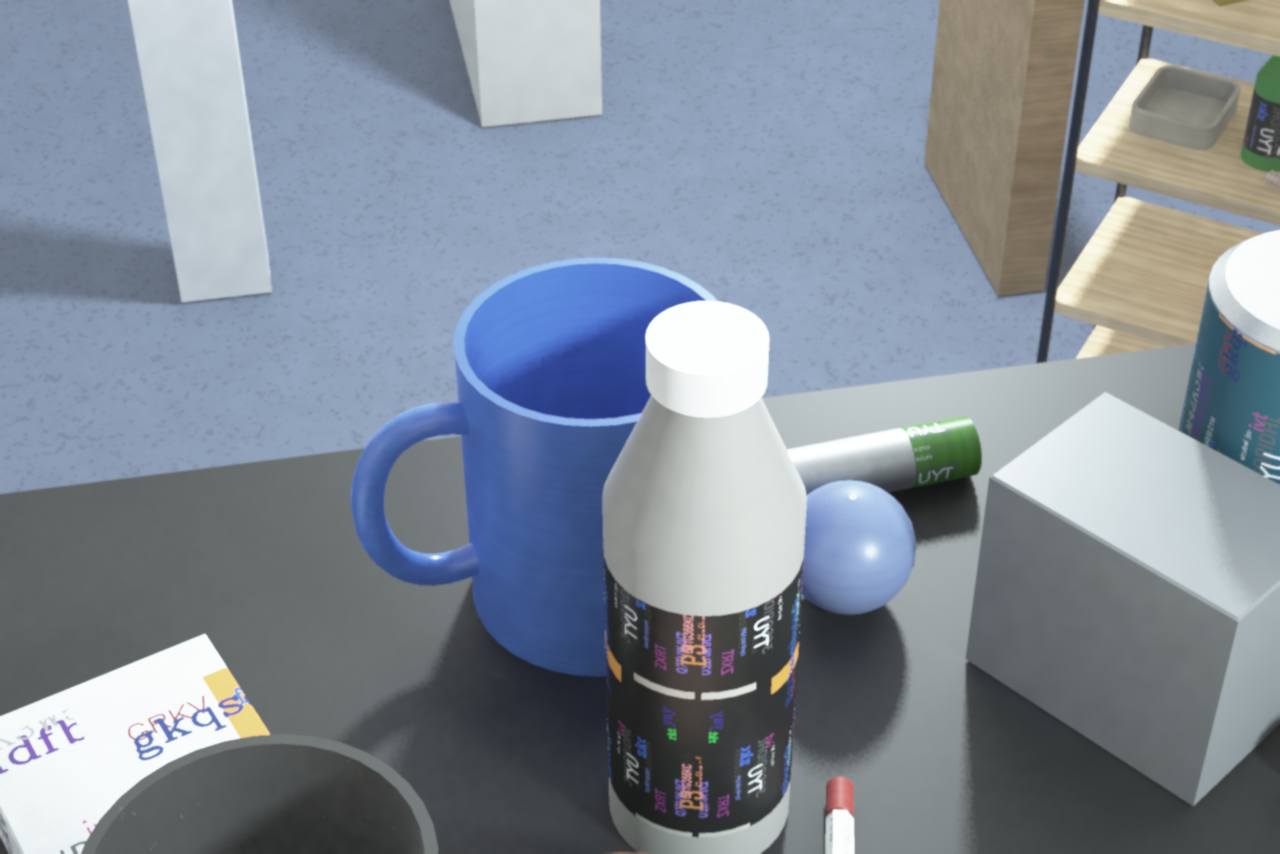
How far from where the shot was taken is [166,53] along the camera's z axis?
2.180 m

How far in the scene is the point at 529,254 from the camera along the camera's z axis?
2451 mm

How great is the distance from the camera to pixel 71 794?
1.926ft

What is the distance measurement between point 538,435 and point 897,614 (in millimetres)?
149

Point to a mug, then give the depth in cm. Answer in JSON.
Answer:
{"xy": [531, 458], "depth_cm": 60.8}

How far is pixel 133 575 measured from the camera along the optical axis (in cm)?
69.7

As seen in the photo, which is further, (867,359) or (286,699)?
(867,359)

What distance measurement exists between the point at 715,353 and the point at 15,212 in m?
2.175

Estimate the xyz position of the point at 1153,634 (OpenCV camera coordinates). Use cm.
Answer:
(14.6, 5.9, 59.5)

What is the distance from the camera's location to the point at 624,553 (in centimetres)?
53.5

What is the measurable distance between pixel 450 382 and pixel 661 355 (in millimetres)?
1771

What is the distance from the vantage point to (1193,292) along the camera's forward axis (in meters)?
2.080

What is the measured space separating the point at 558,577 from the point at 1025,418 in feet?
0.691

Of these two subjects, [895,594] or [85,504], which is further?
[85,504]

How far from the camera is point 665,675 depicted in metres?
0.552

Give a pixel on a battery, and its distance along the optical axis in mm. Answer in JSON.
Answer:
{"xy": [894, 457], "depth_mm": 713}

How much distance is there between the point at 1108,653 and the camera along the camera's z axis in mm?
613

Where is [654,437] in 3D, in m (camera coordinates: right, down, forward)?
(0.004, 0.003, 0.521)

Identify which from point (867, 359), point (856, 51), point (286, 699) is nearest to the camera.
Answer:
point (286, 699)
